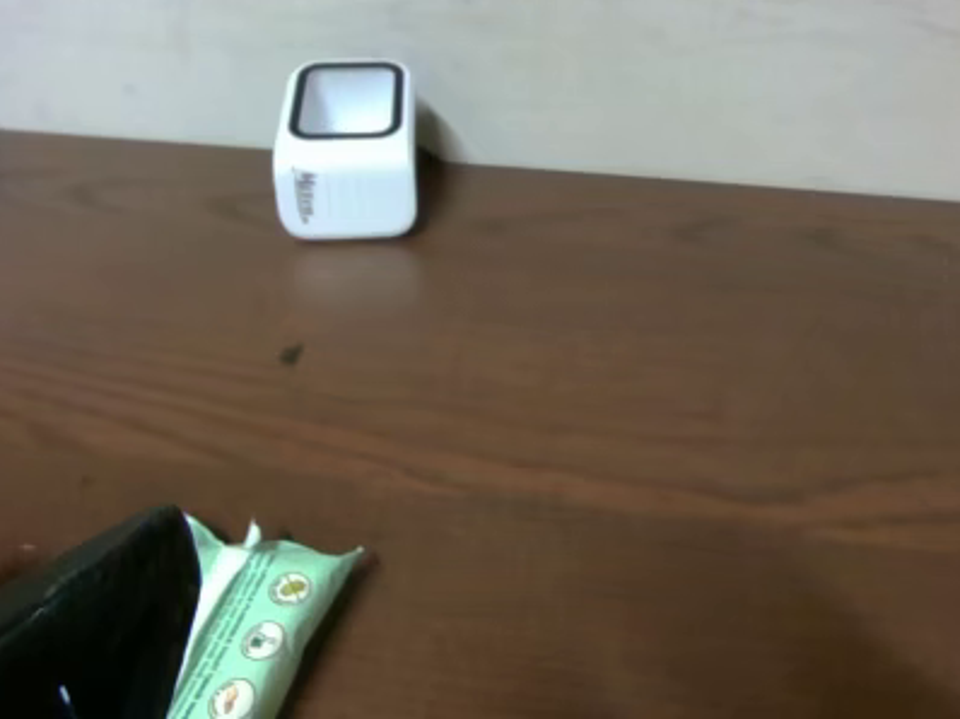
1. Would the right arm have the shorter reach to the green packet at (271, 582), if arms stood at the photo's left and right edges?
No.
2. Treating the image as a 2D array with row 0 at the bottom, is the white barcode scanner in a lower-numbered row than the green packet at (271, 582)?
No.
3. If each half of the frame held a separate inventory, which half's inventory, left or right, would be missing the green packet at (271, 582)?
Right.
